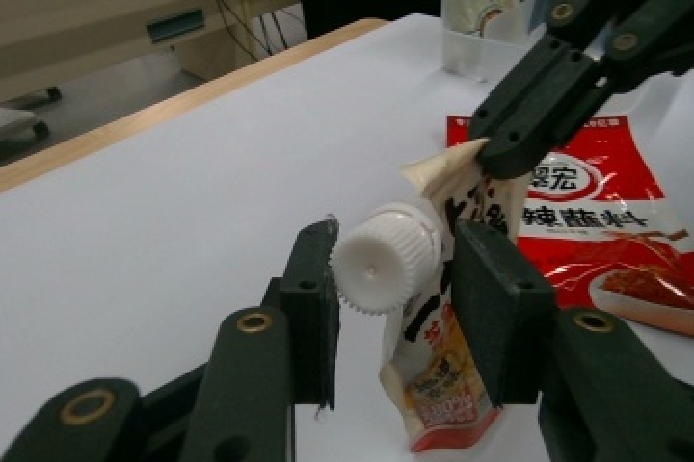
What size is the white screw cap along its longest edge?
about 1.0 in
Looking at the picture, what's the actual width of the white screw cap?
about 0.7 in
